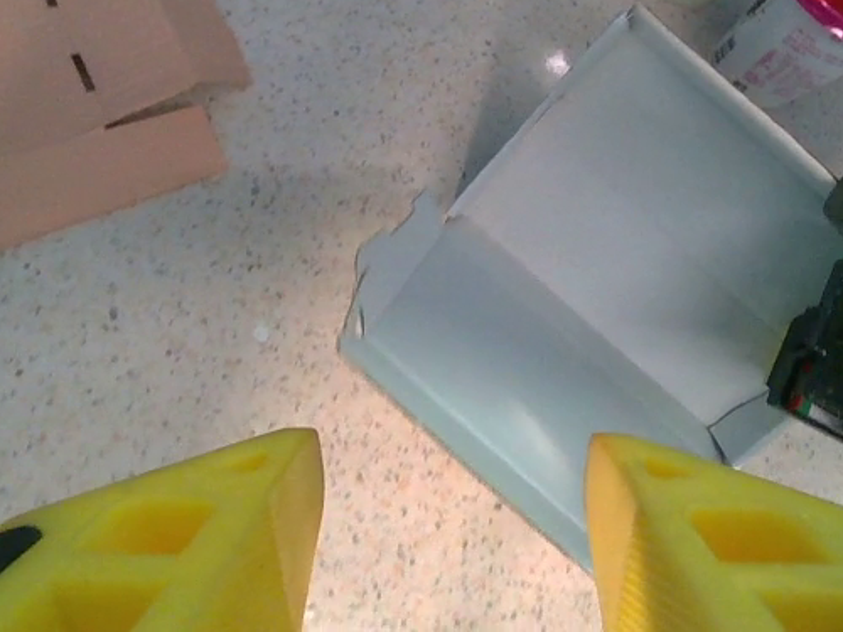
Q: Is the box @ (61, 12) right of the gripper or left of it?
A: It's left for the box @ (61, 12).
Q: Would the box @ (61, 12) remain out ahead of the end effector after it moves 420 millimeters forward? True or false?
A: False
Q: From the hand camera, give the box @ (61, 12)'s vertical offset from the gripper centerline. No need to be exact.
A: Should be 24 millimeters up.
